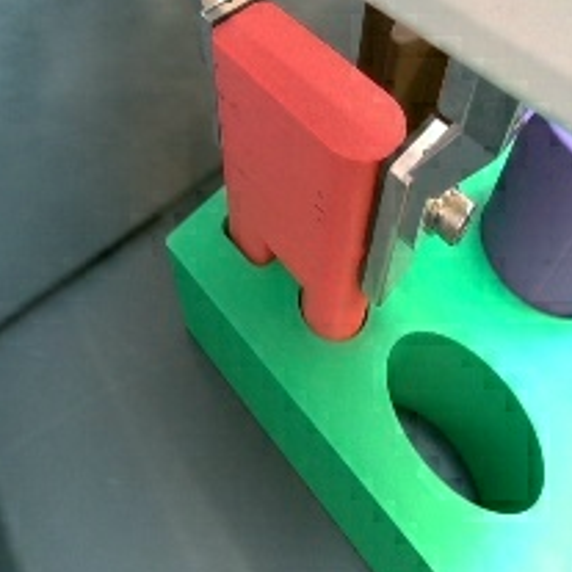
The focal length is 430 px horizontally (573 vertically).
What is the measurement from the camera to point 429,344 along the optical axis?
6.32 inches

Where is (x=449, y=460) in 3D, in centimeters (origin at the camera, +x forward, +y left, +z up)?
(18.8, -7.0, -5.6)

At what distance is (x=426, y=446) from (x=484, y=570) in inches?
2.68

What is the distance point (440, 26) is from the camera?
69 millimetres

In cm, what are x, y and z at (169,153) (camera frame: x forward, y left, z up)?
(23.8, 6.4, 5.5)

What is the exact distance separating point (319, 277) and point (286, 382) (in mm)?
29

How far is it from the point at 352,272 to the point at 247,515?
89 millimetres

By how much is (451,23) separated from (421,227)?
51 millimetres

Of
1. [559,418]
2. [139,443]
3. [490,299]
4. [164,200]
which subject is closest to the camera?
[559,418]

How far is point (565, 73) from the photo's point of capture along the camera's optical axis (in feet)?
0.19

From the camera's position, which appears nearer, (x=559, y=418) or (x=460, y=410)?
(x=559, y=418)

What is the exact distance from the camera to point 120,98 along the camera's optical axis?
22.2cm

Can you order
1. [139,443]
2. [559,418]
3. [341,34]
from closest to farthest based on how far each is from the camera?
1. [559,418]
2. [139,443]
3. [341,34]

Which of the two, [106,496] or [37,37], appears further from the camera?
[37,37]

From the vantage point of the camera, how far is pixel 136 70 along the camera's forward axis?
22.5cm

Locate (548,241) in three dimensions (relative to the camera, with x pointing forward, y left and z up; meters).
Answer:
(0.144, -0.087, 0.011)

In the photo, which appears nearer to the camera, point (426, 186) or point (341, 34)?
point (426, 186)

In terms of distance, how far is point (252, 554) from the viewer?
16.9 cm

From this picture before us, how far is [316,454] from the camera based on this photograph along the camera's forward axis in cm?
15.1

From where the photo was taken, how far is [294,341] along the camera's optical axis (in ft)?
0.50

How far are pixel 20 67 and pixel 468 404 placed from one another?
0.746ft

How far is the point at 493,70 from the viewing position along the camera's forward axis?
2.60 inches

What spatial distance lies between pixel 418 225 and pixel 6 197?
0.19m
